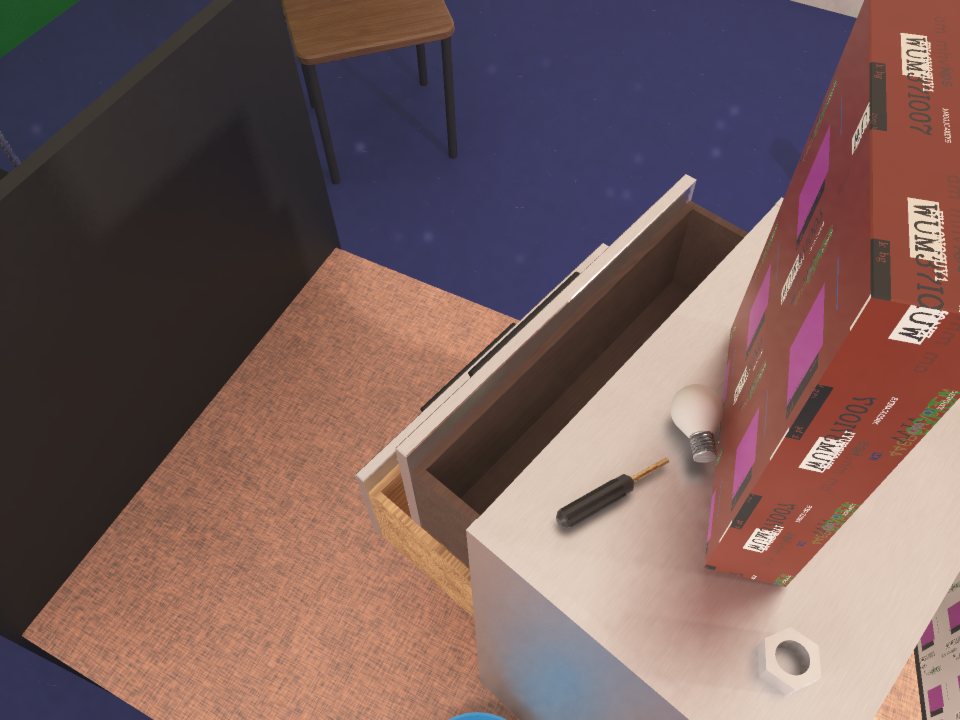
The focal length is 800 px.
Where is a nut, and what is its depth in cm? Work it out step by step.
Position in the image: (800, 649)
Edge pixels: (759, 674), (818, 646)
Size in the image = √((818 − 759)² + (674 − 646)²) = 65 px
True size ≈ 4.0 cm
Distance = focal length × true size / size in the image = 800 × 4.0 / 65 = 49.2 cm
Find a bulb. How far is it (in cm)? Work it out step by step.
Position in the image: (698, 418)
Edge pixels: (685, 386), (715, 447)
Size in the image = √((715 − 685)² + (447 − 386)²) = 68 px
True size ≈ 4.7 cm
Distance = focal length × true size / size in the image = 800 × 4.7 / 68 = 55.3 cm
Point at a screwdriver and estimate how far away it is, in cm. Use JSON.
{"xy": [601, 497], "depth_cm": 54.9}
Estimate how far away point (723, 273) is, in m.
0.675
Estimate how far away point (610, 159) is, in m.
2.543
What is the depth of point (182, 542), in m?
1.045
